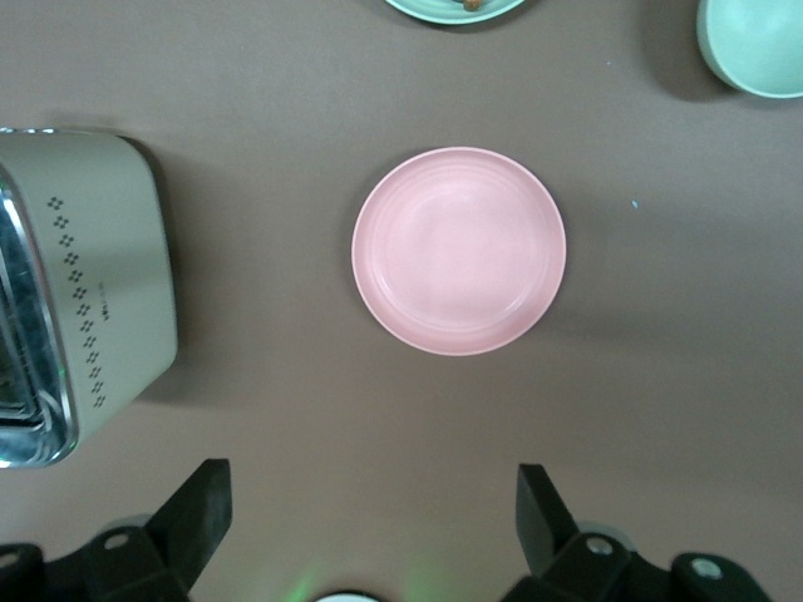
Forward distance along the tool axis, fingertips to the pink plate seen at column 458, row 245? 31.6 cm
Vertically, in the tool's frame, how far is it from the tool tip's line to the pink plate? 9.4 cm up
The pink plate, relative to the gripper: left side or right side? Right
